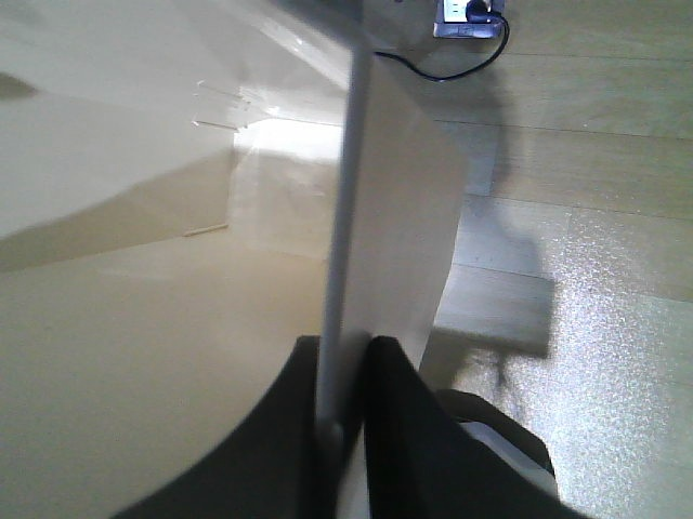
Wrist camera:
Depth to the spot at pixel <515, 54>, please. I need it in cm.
92.9 centimeters
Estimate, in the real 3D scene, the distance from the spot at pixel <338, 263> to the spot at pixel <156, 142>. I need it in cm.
41.7 centimeters
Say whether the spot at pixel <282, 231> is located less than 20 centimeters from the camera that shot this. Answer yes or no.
no
